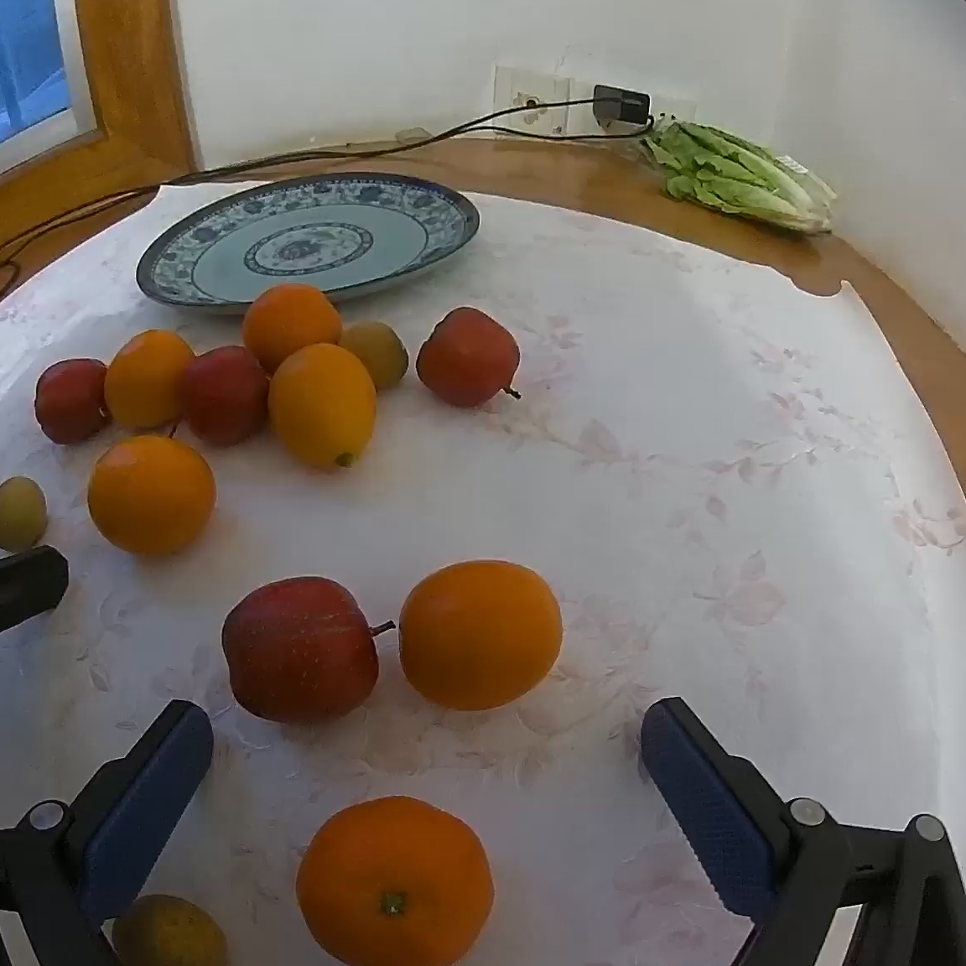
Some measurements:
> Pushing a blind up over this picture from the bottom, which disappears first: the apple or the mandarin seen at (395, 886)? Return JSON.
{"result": "the mandarin"}
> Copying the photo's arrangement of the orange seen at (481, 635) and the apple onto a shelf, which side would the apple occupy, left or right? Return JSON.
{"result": "left"}
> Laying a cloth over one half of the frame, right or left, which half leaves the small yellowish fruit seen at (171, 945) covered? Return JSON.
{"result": "left"}
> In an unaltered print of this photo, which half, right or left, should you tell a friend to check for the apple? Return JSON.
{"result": "left"}
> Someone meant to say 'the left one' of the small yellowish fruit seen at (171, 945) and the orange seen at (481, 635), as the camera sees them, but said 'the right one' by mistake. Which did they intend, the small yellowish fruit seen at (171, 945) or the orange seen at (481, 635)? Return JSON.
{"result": "the small yellowish fruit"}
